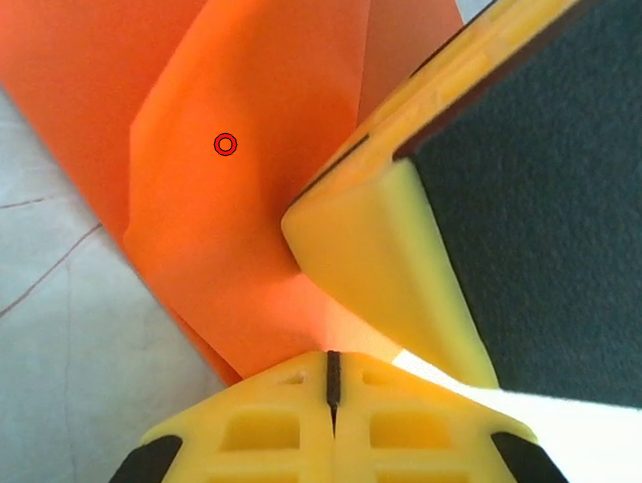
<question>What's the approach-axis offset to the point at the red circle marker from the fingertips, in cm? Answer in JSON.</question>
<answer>{"answer_cm": 1.1}</answer>
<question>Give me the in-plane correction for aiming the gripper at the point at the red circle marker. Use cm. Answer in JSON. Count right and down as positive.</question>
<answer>{"right_cm": -1.8, "down_cm": -4.4}</answer>
